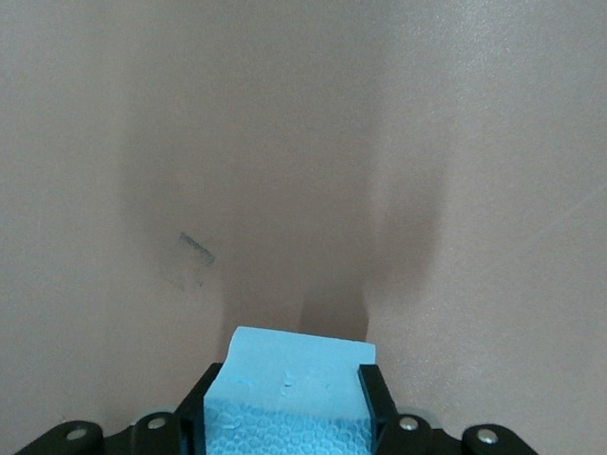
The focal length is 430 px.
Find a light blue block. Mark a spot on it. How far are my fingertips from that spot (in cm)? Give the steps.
Where the fingertips would meet: at (294, 401), depth ≈ 16.4 cm
Light blue block: at (287, 411), depth ≈ 12.5 cm
Ahead = object depth - fingertip depth = 12.5 - 16.4 = -3.9 cm
Right of the fingertips ≈ 0.0 cm
Down from the fingertips ≈ -1.2 cm
Straight-line distance = √(ahead² + right² + down²) = √((-3.9)² + 0.0² + (-1.2)²) = 4.1 cm
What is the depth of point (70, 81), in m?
0.199
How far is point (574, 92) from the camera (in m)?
0.175
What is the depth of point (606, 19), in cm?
17.0
